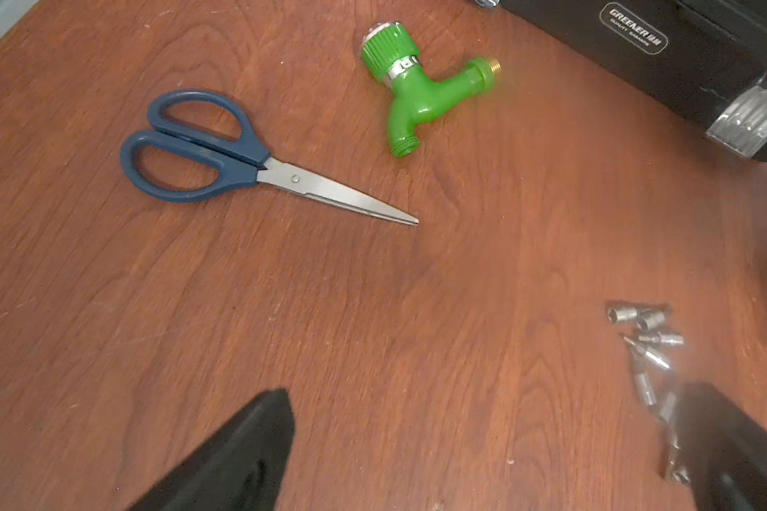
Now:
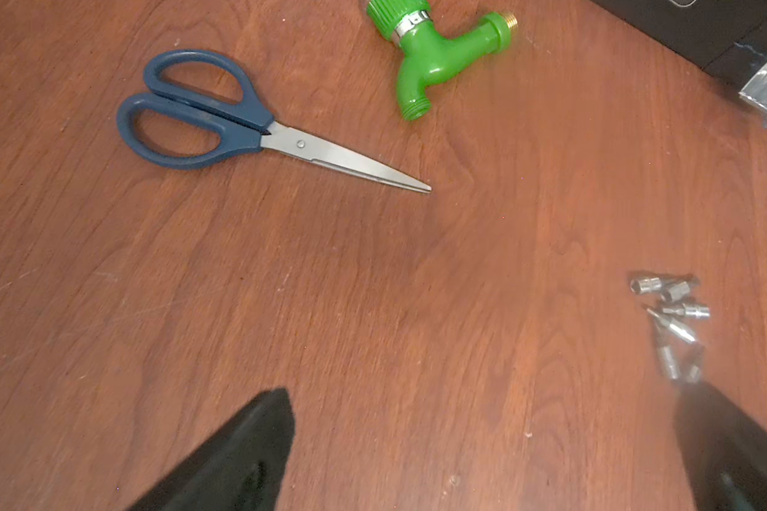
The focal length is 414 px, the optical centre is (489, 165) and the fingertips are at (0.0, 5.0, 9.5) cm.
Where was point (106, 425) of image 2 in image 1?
[95, 455]
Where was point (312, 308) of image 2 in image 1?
[301, 337]
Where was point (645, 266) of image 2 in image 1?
[622, 296]
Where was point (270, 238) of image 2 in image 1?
[263, 268]
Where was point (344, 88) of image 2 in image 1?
[338, 126]
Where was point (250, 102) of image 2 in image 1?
[248, 139]
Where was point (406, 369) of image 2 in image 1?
[392, 397]
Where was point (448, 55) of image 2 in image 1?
[436, 96]
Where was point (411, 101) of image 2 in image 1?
[401, 139]
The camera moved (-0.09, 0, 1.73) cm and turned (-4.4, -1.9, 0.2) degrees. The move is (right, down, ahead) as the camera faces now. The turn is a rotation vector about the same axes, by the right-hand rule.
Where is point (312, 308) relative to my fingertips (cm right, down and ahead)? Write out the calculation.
Match in image 1: (301, 337)
Lens distortion: small
Without the rotation = (301, 337) rotated by (4.4, 1.9, -0.2) degrees = (323, 299)
Parallax in x = 323 - 312 = 11 px
Pixels from centre = 323 - 489 = -166 px
Depth = (focal length · move right - pixels from centre · move ahead) / parallax = (414 · (-0.09) - (-166) · 1.73) / 11 = (-37.26 - (-287.18)) / 11 = 249.92 / 11 = 22.7 cm
Right of the camera ≈ -9.7 cm
Down from the camera ≈ 7.3 cm
Offset = (right, down, depth) - fingertips = (-9.7, 7.3, 22.7) - (0.0, 5.0, 9.5) = (-9.7, 2.3, 13.2) cm
Would closing now pinch that exact spot? no
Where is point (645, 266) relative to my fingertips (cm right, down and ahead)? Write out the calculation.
Match in image 1: (622, 296)
Lens distortion: small
Without the rotation = (622, 296) rotated by (4.4, 1.9, -0.2) degrees = (635, 263)
Parallax in x = 635 - 645 = -10 px
Pixels from centre = 635 - 489 = 146 px
Depth = (focal length · move right - pixels from centre · move ahead) / parallax = (414 · (-0.09) - 146 · 1.73) / (-10) = (-37.26 - 252.58) / (-10) = -289.84 / (-10) = 29.0 cm
Right of the camera ≈ 11.0 cm
Down from the camera ≈ 6.6 cm
Offset = (right, down, depth) - fingertips = (11.0, 6.6, 29.0) - (0.0, 5.0, 9.5) = (11.0, 1.6, 19.5) cm
Would closing now pinch that exact spot? no
